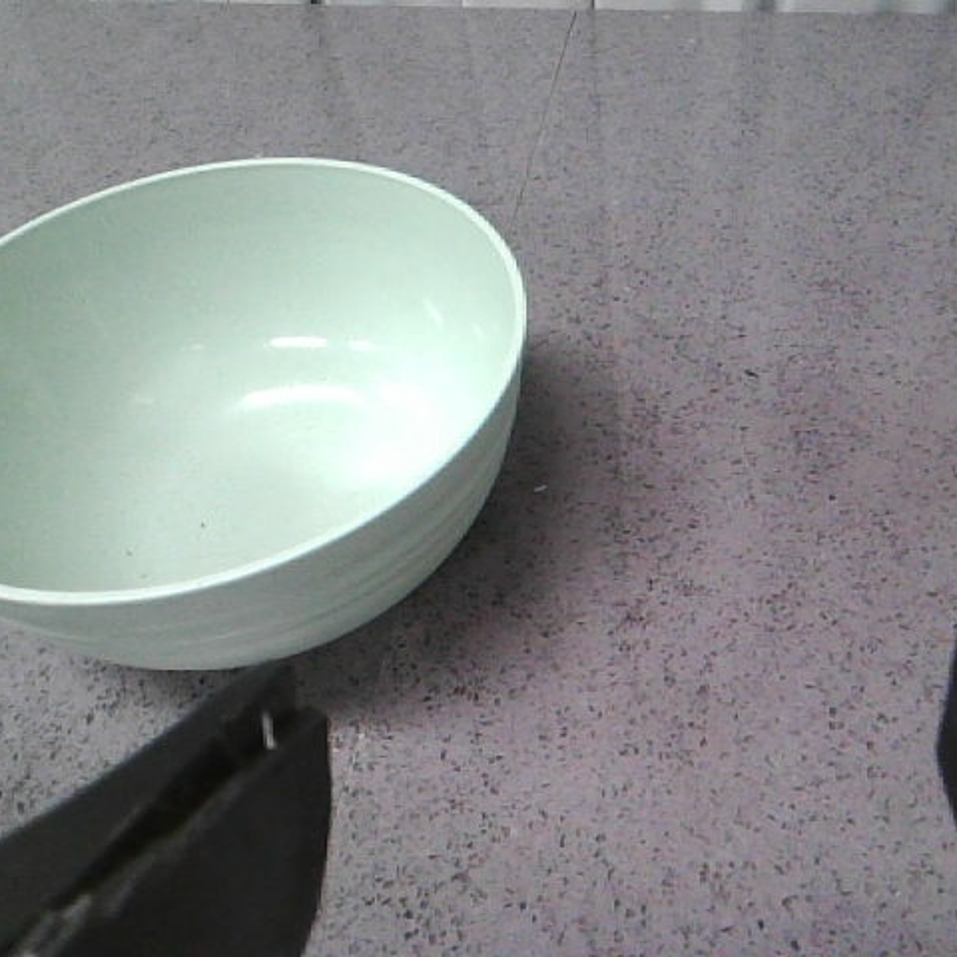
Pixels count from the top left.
Left/right offset of the bowl at (248, 367) with respect to the end effector? Round it. Say it as you would aloud.
Left fifteen centimetres.
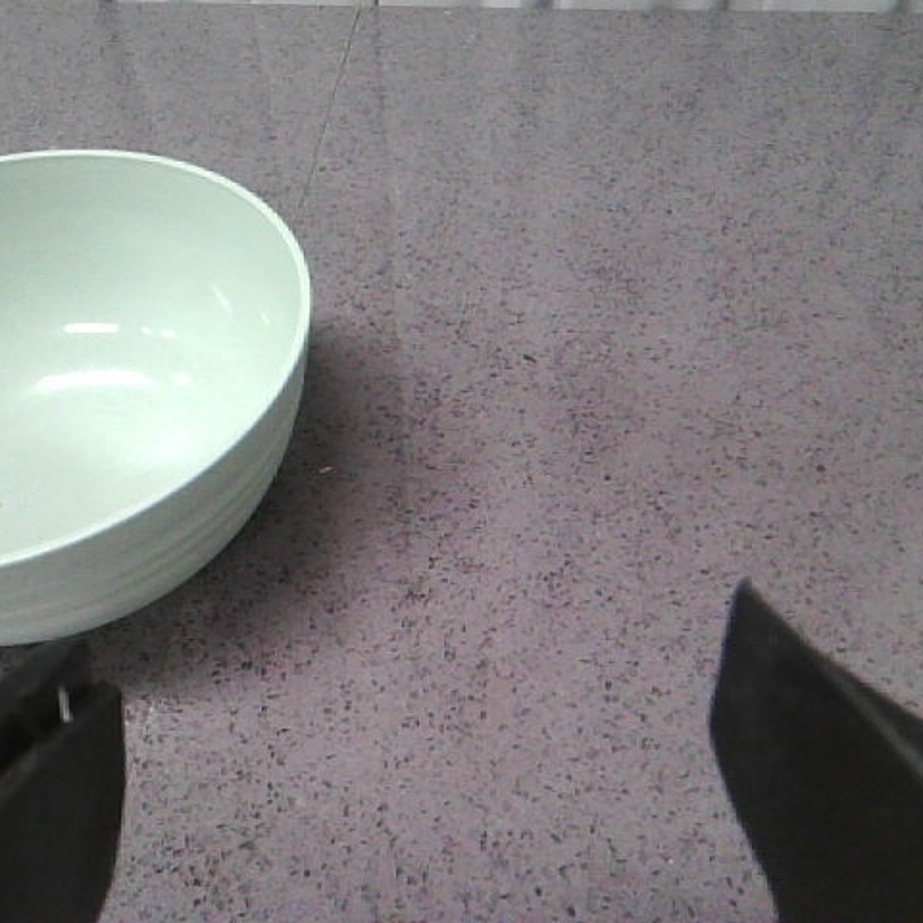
Left/right offset of the bowl at (49, 345) with respect to the end effector? Round it. Say it as you would aloud.
Left fifteen centimetres.
